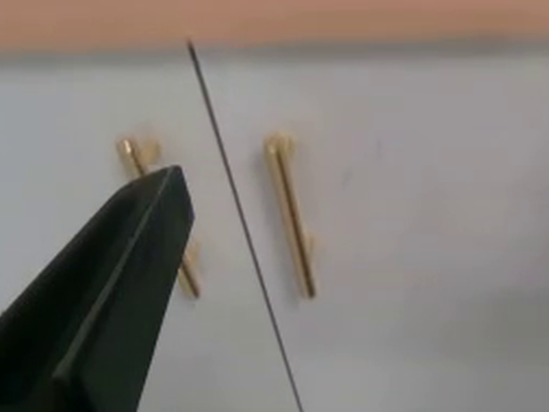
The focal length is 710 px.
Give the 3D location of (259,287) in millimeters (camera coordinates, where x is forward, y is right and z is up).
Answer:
(540, -9, -61)

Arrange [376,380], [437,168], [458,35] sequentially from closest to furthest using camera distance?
[458,35]
[437,168]
[376,380]

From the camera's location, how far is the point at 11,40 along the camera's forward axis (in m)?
0.364

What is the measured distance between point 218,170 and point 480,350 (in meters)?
0.296

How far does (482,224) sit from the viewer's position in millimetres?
453

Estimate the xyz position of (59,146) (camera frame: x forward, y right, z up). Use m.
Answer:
(0.434, -0.121, 0.034)

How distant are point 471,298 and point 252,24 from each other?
29.1cm

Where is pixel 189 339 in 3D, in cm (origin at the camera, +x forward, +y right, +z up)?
(61.2, -6.8, -11.2)

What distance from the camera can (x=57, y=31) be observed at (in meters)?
0.358

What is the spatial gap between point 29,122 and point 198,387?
350 mm

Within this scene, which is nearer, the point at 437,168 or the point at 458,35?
the point at 458,35

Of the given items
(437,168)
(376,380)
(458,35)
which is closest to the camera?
(458,35)

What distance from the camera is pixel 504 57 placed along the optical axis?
343 millimetres

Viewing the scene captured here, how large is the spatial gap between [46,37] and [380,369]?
16.06 inches

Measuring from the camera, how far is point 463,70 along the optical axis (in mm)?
355

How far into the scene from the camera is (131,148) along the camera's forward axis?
1.384ft

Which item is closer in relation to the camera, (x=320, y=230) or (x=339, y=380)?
(x=320, y=230)

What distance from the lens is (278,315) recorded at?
0.569m

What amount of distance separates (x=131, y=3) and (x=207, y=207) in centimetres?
15.5

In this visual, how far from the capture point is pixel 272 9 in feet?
1.097

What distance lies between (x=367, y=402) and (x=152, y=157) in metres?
0.377

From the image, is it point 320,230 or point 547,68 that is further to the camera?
point 320,230

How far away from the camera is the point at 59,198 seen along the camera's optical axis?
474 mm
